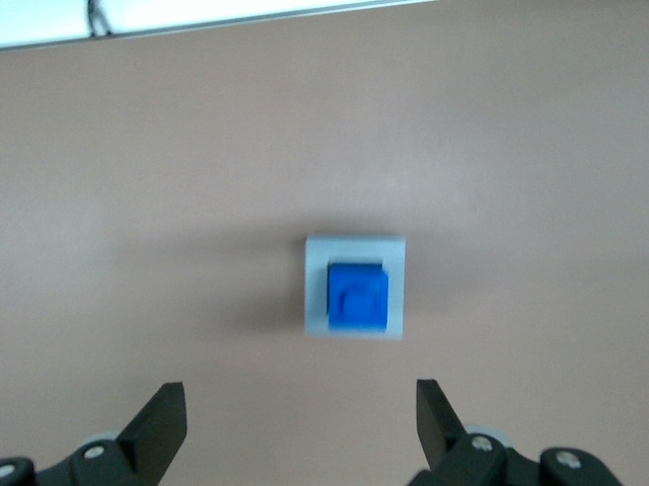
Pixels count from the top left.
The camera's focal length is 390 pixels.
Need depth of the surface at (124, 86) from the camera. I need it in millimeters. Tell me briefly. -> The surface at (124, 86) lies at roughly 441 mm from the camera.
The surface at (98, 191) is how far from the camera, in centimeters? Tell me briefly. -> The depth of the surface at (98, 191) is 45.0 cm.
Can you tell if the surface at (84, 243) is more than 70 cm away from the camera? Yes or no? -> No
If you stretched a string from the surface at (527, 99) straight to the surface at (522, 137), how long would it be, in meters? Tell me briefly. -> A string stretched from the surface at (527, 99) to the surface at (522, 137) would measure 0.041 m.
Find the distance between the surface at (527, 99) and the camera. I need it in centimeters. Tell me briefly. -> Along the camera's viewing axis, the surface at (527, 99) is 42.8 cm out.
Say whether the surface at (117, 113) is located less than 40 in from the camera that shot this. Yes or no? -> Yes
